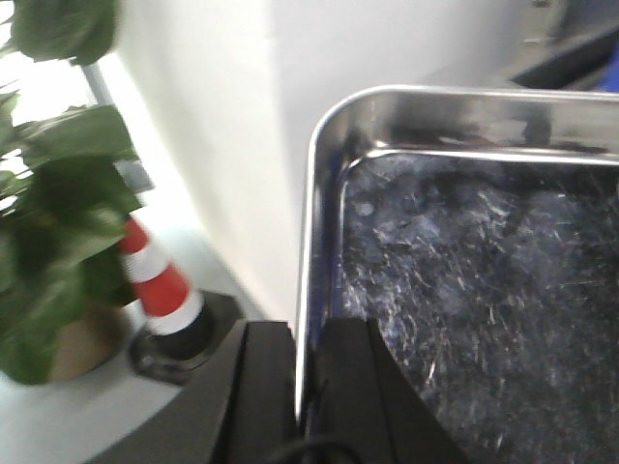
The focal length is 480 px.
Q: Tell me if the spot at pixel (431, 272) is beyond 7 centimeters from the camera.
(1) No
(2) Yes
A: 2
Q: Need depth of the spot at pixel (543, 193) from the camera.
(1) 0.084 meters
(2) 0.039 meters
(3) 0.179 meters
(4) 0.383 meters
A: 3
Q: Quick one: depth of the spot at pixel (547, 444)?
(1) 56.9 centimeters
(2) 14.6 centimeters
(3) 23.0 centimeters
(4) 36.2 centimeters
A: 2
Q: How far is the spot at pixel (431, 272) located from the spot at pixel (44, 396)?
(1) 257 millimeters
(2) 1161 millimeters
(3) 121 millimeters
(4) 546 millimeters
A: 2
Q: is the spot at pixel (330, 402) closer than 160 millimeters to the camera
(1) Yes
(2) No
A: 1
